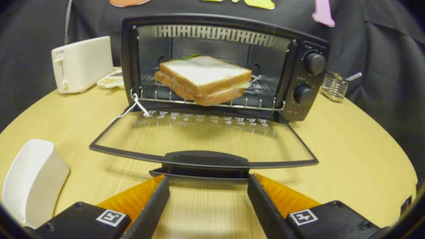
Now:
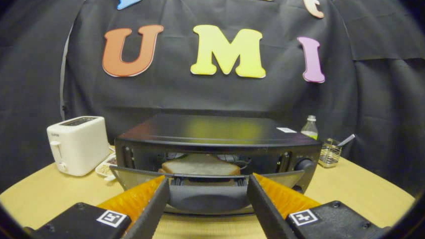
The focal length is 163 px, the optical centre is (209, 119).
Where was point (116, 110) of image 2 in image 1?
[121, 34]
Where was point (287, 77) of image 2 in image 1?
[296, 13]
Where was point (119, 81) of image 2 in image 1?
[125, 10]
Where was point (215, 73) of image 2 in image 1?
[223, 0]
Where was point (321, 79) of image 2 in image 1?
[331, 23]
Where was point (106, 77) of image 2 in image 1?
[112, 9]
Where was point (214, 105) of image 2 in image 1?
hidden
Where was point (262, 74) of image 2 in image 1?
[271, 6]
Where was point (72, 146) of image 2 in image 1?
[75, 61]
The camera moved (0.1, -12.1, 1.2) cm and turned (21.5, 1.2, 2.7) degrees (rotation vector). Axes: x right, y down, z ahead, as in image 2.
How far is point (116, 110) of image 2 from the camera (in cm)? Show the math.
In image 1: (121, 34)
Lens distortion: too large to triangulate
Depth ≈ 62.9 cm
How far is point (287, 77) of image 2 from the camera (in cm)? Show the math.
In image 1: (296, 13)
Lens distortion: too large to triangulate
Depth ≈ 68.0 cm
